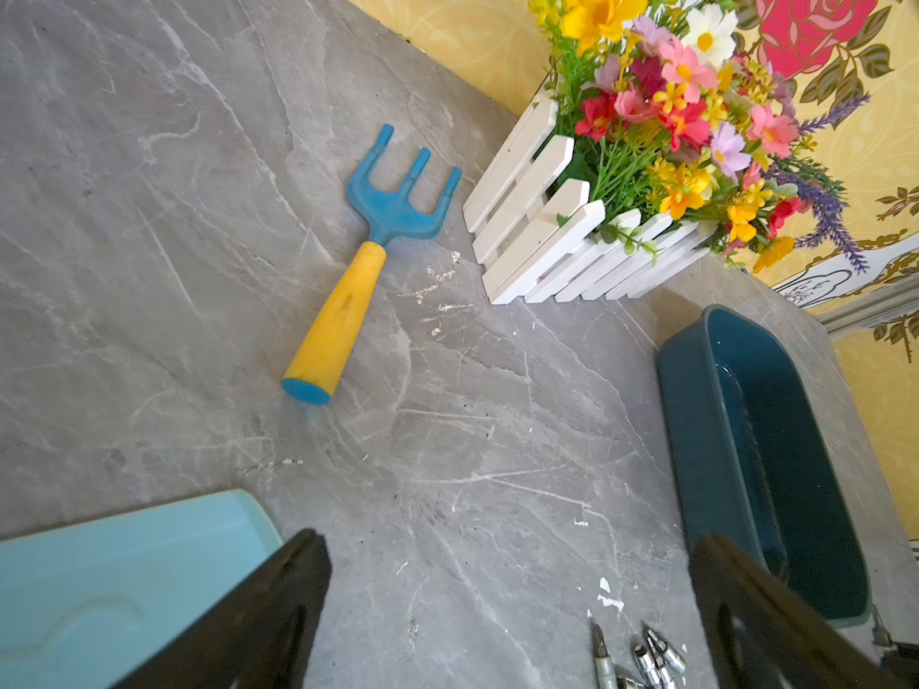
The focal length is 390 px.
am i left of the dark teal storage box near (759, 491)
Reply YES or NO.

YES

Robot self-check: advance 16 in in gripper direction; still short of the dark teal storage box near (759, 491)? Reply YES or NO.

NO

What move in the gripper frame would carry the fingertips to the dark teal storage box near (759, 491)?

10.5 in to the right / 9.0 in down / 8.9 in forward

